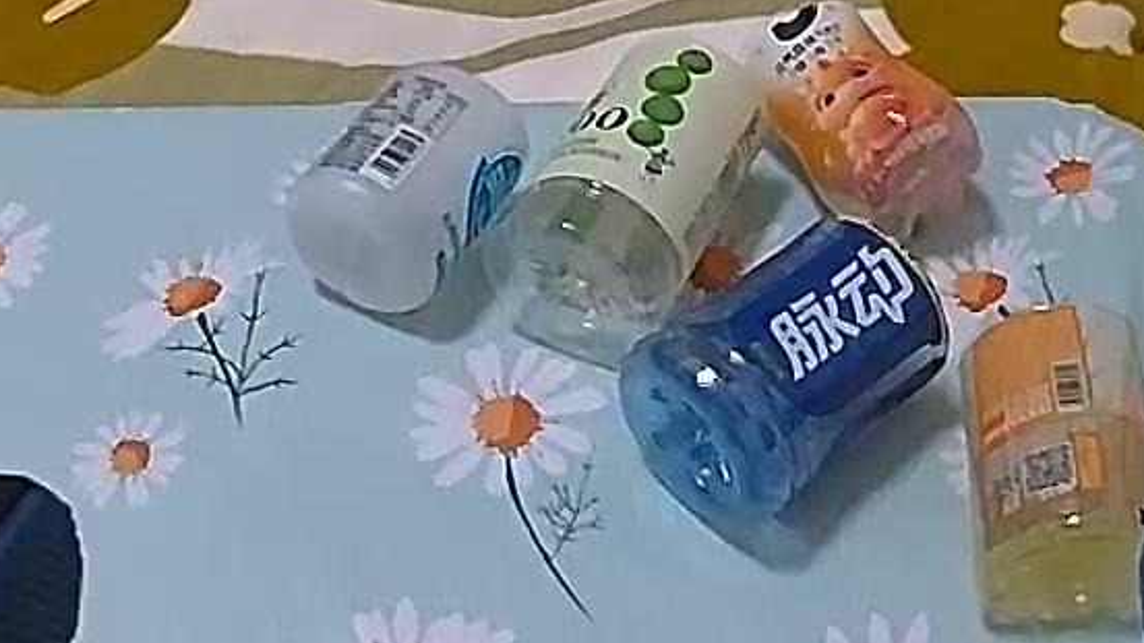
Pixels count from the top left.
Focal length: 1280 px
To bring the green-dot bottle at column 636, row 193 to the white bottle at column 408, row 180, should the robot move it toward the left or the right side of the image? -> Left
In the camera image, is the yellow bottle at column 1054, row 462 up or down from the green-dot bottle at column 636, row 193? -> Down
Does the width of the white bottle at column 408, row 180 fall short of 2.6cm? -> No
Toward which side of the frame must the orange bottle at column 863, row 112 be moved to get to the white bottle at column 408, row 180? Say left or right. -> Left
right or left: where does the white bottle at column 408, row 180 have to go to get to the yellow bottle at column 1054, row 462? -> Right
In the image, going from the orange bottle at column 863, row 112 to the blue bottle at column 783, row 389, is the direction up or down? -> Down
